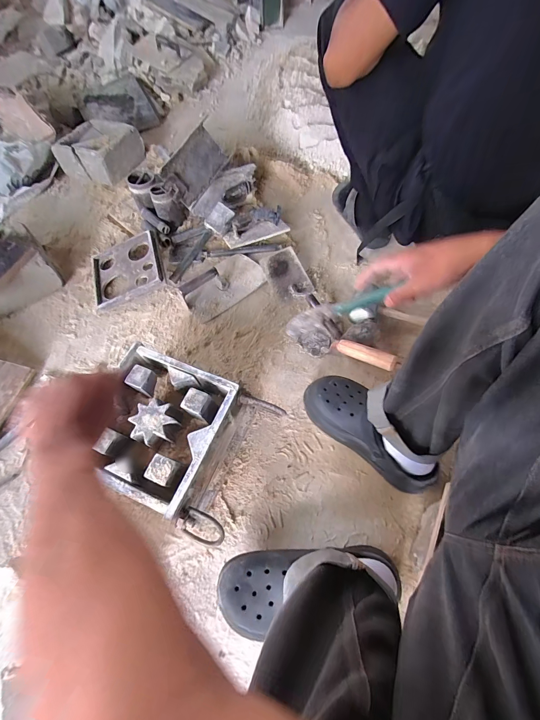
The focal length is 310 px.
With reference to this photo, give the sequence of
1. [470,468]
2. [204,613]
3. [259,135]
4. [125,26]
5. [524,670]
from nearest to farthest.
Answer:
1. [524,670]
2. [470,468]
3. [204,613]
4. [259,135]
5. [125,26]

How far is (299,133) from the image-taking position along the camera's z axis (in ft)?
3.501

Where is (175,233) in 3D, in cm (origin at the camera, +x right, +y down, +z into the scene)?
(-26.5, -35.6, 87.8)

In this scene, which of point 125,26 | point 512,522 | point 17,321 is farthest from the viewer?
point 125,26

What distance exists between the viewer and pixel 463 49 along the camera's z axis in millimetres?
603

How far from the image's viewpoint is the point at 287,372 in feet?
2.291

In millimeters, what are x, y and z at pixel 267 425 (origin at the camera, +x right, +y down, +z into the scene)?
(-5, 135, 644)

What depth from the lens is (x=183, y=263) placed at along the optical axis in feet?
2.709

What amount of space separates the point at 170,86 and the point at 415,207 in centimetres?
115.7

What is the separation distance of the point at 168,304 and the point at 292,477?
51.0 cm

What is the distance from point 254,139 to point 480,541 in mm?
1267

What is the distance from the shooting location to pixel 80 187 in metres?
1.018

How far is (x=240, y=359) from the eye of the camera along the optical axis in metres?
0.717

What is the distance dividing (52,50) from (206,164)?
1.372 metres

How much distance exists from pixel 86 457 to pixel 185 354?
489mm

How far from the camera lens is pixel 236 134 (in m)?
1.088

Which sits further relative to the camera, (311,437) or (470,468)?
(311,437)

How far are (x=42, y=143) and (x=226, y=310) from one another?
0.850 m

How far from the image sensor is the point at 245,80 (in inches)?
51.81

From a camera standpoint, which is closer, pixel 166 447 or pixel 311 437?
pixel 166 447

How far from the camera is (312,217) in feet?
3.076

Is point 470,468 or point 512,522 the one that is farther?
point 470,468

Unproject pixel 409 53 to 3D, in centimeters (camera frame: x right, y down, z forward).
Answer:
(26.5, -58.3, 59.2)
